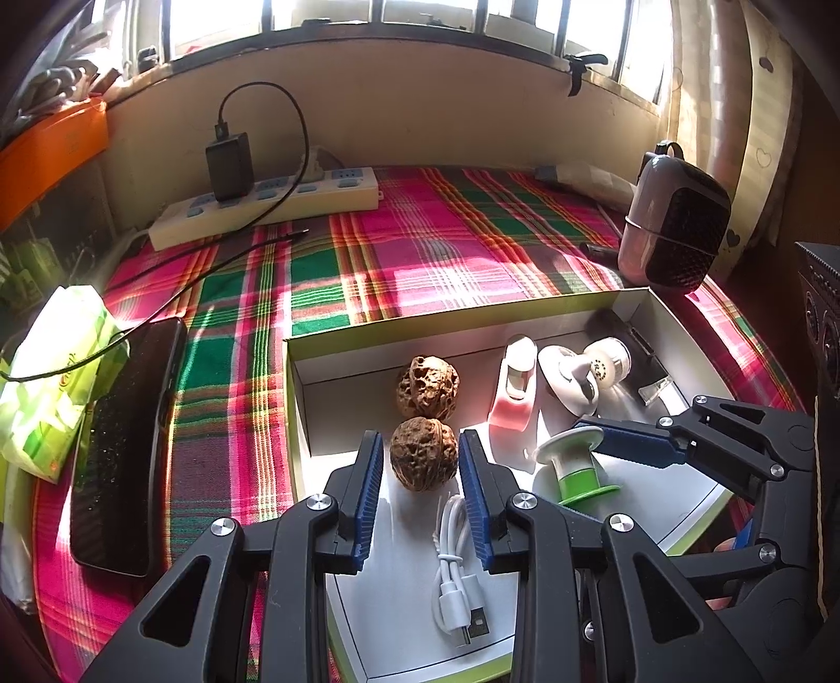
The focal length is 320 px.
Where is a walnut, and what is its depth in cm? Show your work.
Location: (424, 446)
Edge pixels: (423, 417), (423, 490)
Span in the image = 490 - 417 = 73 px
Physical span ~ 2.9 cm
Distance from the camera = focal length * physical span / span in the image = 320 * 2.9 / 73 = 12.7 cm
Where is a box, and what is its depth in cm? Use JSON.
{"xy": [339, 373], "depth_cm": 15.8}
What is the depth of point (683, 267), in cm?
22.0
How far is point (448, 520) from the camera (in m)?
0.114
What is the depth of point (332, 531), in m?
0.072
